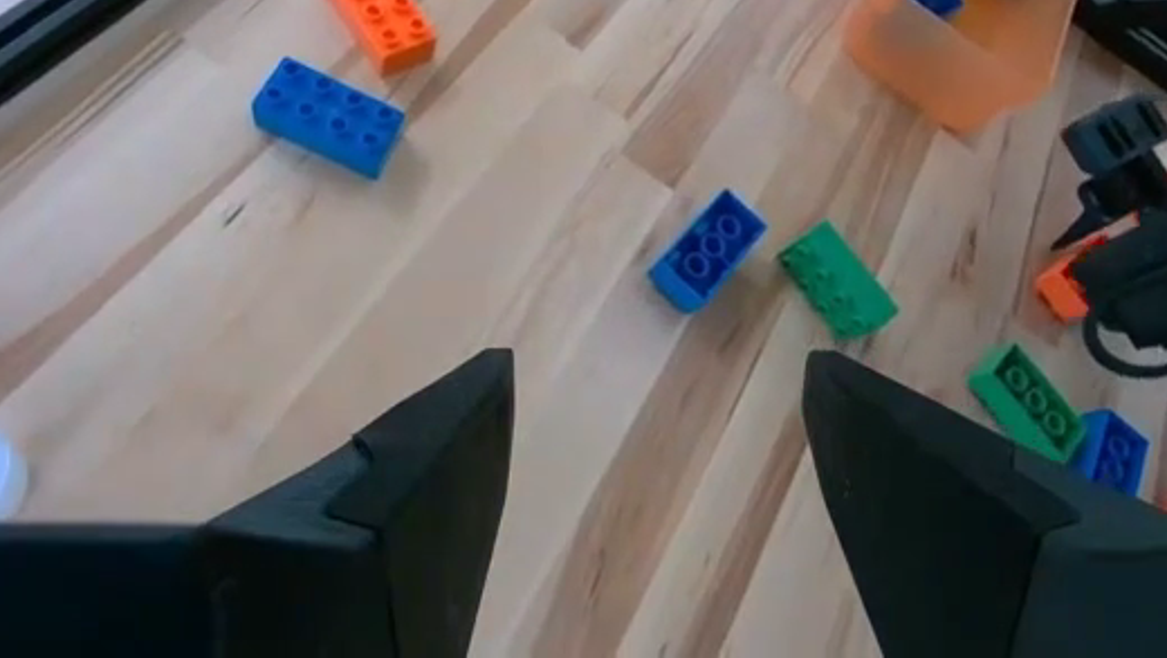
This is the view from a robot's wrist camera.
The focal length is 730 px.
true width of the blue block at <315, 111>: 3.6 centimetres
the blue brick at <1107, 459> distance from the blue block at <315, 111>: 47.0 centimetres
the blue block at <315, 111> length estimate: 6.6 centimetres
depth to the blue brick at <1107, 459>: 41.4 centimetres
